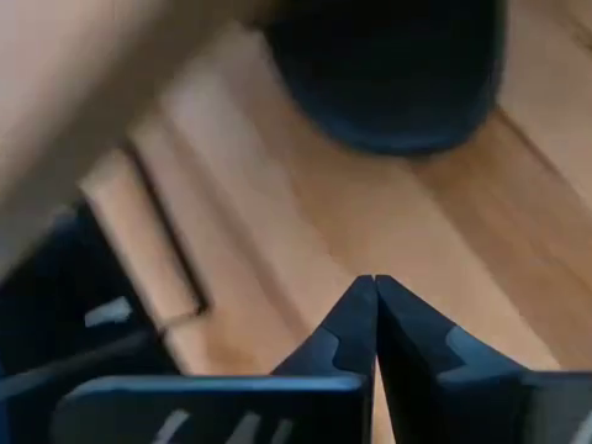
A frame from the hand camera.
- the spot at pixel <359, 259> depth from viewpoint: 18.5 centimetres
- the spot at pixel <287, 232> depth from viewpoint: 20.6 centimetres
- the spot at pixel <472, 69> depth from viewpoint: 14.8 centimetres
